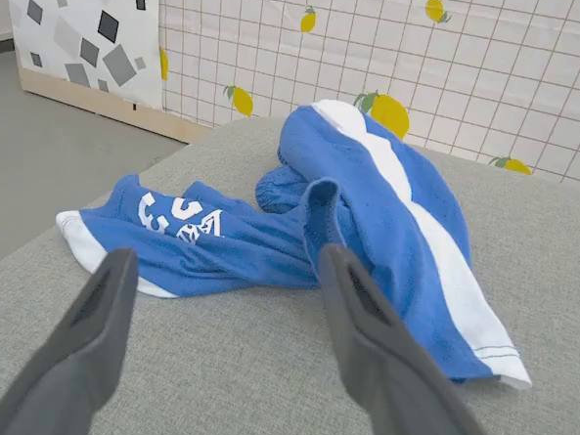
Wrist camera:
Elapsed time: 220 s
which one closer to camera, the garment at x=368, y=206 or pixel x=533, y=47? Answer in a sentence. Of pixel x=533, y=47 and the garment at x=368, y=206, the one nearer the lens is the garment at x=368, y=206.
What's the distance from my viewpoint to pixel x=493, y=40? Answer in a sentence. The image puts pixel x=493, y=40 at a depth of 87.8 cm.
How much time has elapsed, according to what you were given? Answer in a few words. 220 s
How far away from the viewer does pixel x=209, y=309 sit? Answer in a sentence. The distance from the camera to pixel x=209, y=309 is 26.7 cm.
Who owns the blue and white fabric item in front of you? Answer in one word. Unknown
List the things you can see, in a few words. Blue and white garment, grey surface, gripper fingers, lemon-patterned backdrop, diamond-patterned panel
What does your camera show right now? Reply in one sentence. A crumpled blue and white piece of clothing lies on a grey surface in front of two gripper fingers, with a lemon-patterned grid backdrop behind it.
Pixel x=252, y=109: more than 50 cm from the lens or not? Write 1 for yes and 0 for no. 1
